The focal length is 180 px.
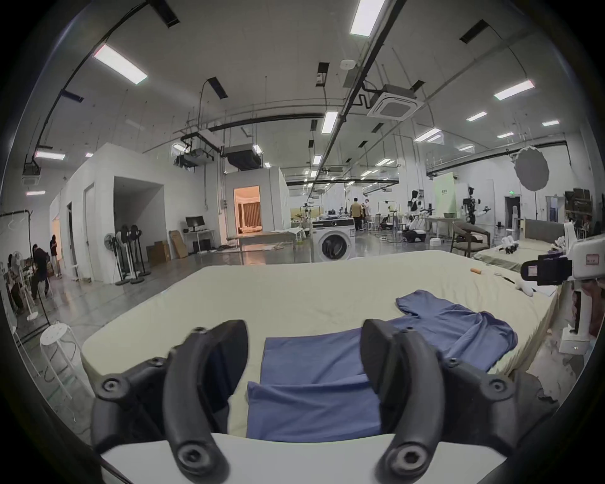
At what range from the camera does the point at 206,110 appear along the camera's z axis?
4.835 meters

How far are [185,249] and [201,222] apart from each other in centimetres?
118.1

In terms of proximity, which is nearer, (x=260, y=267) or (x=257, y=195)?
(x=260, y=267)

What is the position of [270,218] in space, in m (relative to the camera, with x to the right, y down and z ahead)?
(-1.353, -0.989, 7.223)

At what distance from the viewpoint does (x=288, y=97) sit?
5003mm

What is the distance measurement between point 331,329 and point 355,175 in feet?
31.879

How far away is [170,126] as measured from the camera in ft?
16.312

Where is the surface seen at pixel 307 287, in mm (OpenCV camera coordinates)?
(21, 218, 840)

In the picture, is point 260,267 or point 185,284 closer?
point 185,284

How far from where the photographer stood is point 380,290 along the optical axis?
0.715m

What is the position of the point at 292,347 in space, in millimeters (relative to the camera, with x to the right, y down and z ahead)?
(-29, 278, 419)

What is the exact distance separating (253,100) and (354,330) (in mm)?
7215

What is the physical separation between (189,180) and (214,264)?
3.930 meters

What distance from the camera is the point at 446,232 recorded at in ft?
16.029

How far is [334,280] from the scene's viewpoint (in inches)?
35.61

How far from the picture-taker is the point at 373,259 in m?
1.243

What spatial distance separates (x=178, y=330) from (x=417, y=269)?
46.80 inches

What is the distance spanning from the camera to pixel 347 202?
872.3 cm

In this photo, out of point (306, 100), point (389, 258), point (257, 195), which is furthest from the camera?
point (257, 195)

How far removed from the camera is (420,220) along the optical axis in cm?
472.2

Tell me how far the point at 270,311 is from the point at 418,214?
213.17 inches

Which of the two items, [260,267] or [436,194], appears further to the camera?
[436,194]

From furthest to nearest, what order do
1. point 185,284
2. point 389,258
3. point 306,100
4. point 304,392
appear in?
1. point 306,100
2. point 389,258
3. point 185,284
4. point 304,392
